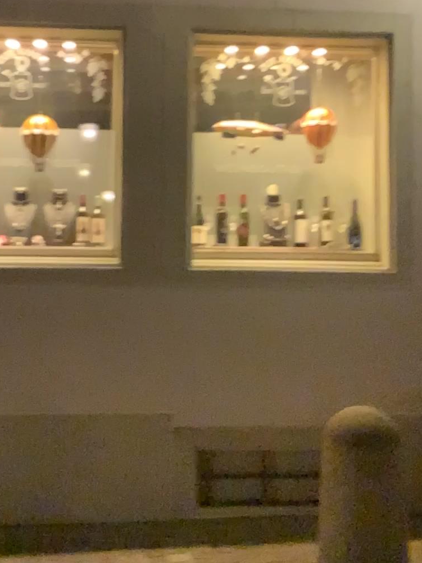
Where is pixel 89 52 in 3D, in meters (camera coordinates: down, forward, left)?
(-1.22, 4.70, 0.65)

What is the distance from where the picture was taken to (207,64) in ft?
15.2

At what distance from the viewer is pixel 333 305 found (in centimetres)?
479

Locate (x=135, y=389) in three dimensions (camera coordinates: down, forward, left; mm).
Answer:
(543, 4643, 384)

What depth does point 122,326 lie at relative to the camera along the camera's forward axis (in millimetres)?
4628

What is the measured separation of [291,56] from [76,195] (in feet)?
4.46

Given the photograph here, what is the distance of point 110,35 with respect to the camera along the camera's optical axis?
4.61 metres

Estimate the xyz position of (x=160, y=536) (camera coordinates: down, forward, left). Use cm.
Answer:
(119, 438, 24)

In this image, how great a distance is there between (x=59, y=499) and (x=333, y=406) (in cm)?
147

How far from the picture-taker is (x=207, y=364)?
15.4 ft

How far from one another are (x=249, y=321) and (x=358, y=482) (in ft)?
3.60

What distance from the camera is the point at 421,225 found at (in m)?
4.84

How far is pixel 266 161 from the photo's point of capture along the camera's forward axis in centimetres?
481

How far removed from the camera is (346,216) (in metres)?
4.90

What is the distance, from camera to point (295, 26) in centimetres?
469

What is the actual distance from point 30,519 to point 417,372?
210cm
